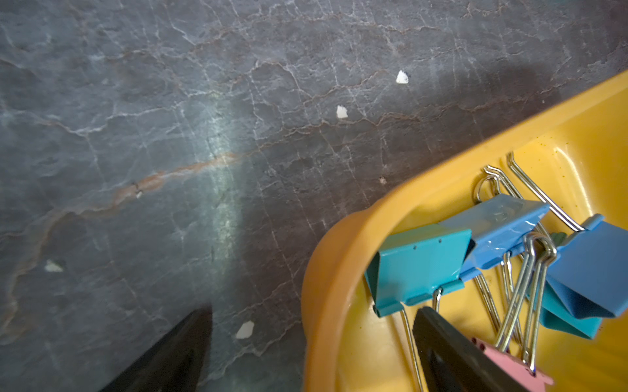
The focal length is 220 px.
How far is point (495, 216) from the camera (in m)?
0.116
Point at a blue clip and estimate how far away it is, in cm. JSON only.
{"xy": [417, 260], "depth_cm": 9.9}
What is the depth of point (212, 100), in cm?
10.8
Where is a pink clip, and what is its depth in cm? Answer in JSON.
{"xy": [511, 364], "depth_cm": 11.2}
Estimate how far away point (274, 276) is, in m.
0.108
